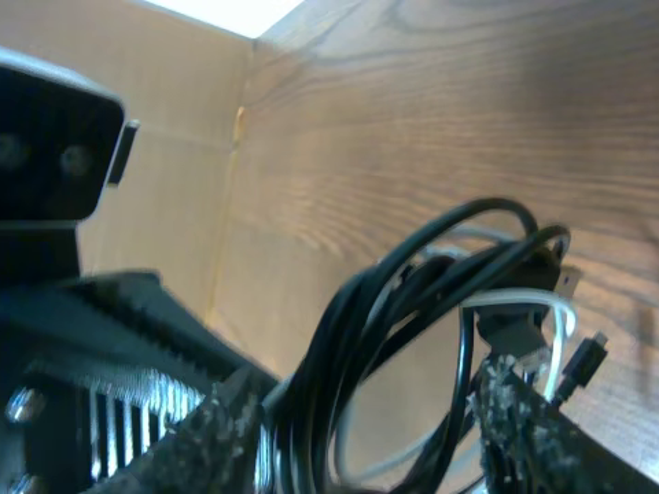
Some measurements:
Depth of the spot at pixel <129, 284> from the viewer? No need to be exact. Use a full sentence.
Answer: The distance between the lens and the spot at pixel <129, 284> is 14 cm.
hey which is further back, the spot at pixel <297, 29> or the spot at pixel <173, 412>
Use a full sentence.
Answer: Out of the spot at pixel <297, 29> and the spot at pixel <173, 412>, the one further from the camera is the spot at pixel <297, 29>.
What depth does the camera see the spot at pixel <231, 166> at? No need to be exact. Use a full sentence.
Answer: The camera depth at the spot at pixel <231, 166> is 92 cm.
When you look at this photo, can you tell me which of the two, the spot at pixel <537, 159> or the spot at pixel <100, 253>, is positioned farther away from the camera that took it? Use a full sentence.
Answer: As for the spot at pixel <537, 159> and the spot at pixel <100, 253>, the farther away is the spot at pixel <100, 253>.
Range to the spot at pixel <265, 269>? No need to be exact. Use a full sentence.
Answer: The camera is separated from the spot at pixel <265, 269> by 68 cm.
